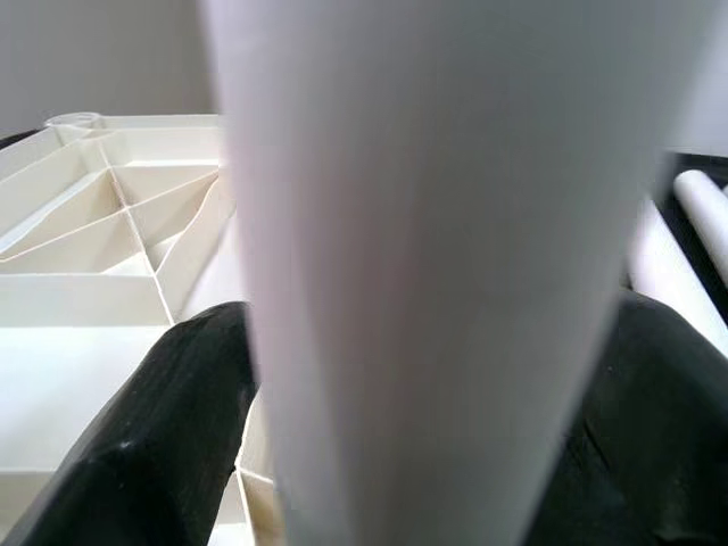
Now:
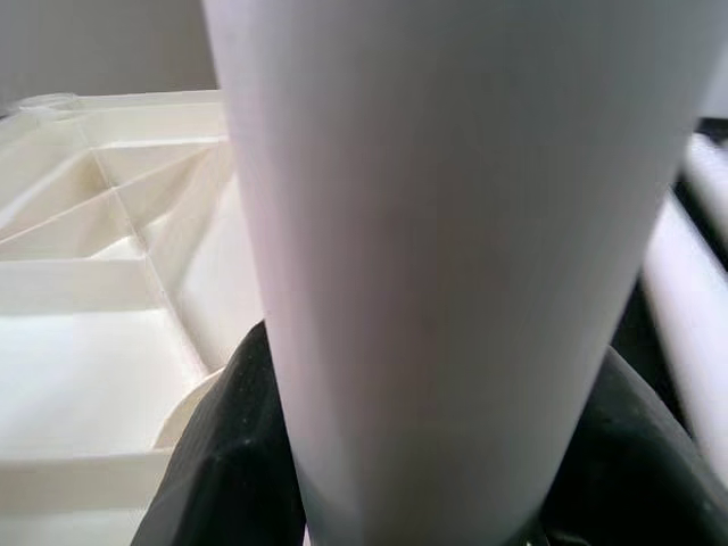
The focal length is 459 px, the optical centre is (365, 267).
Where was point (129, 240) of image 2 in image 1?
[139, 258]
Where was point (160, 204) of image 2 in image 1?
[172, 224]
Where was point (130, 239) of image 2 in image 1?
[140, 257]
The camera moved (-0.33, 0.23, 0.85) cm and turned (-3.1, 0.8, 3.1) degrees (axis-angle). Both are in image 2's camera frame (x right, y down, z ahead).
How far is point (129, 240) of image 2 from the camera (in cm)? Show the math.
Match in image 1: (139, 258)
Lens distortion: small
With the camera's turn undone = (139, 258) rotated by (3.1, -0.8, -3.1) degrees = (130, 246)
Parallax in y = 246 - 240 = 6 px, too small to triangulate
Estimated depth ≈ 23.5 cm
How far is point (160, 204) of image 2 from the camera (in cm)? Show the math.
Match in image 1: (172, 224)
Lens distortion: small
With the camera's turn undone = (172, 224) rotated by (3.1, -0.8, -3.1) degrees = (160, 209)
Parallax in y = 209 - 204 = 5 px, too small to triangulate
Estimated depth ≈ 26.6 cm
